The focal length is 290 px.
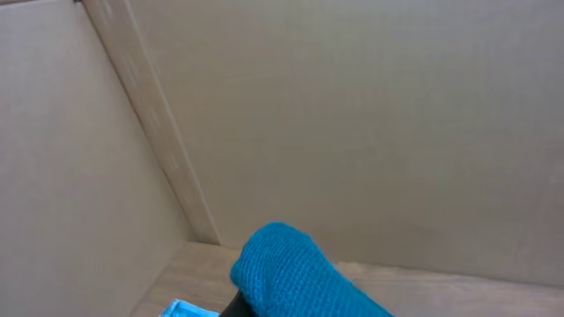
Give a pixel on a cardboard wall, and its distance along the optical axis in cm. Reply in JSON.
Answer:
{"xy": [353, 114], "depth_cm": 48.2}

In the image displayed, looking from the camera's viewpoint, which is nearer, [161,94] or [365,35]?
[365,35]

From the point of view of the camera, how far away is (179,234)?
2.637ft

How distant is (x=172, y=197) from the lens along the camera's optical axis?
0.766 metres

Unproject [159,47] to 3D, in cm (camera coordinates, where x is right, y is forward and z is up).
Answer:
(-22.1, 51.0, 20.1)

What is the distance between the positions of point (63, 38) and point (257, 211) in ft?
1.638

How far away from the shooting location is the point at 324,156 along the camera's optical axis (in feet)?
1.779

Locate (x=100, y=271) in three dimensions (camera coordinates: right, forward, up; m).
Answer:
(-0.381, 0.590, -0.234)

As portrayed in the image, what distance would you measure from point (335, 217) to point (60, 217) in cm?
52.5

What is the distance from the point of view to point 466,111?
43.2cm

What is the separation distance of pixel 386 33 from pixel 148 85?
1.472 feet

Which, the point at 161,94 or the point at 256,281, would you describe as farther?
the point at 161,94

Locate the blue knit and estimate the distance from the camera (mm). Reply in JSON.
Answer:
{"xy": [291, 273], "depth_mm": 72}

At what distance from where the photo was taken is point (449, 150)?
0.471m

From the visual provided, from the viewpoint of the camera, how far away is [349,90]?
46.2cm

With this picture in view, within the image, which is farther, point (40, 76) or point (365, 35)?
point (40, 76)

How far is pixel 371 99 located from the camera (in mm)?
461

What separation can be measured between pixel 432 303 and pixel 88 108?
769mm

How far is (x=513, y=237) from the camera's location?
52.4 cm
